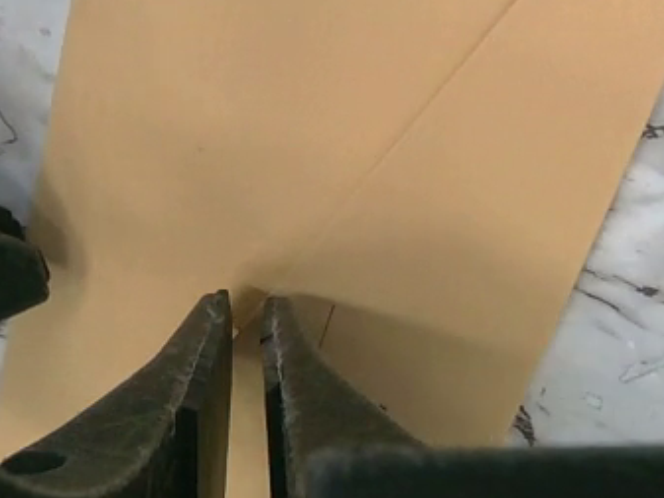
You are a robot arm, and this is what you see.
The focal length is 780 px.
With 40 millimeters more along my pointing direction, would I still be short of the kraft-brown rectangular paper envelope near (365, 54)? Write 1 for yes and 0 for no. 0
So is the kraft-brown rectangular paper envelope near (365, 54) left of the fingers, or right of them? Right.
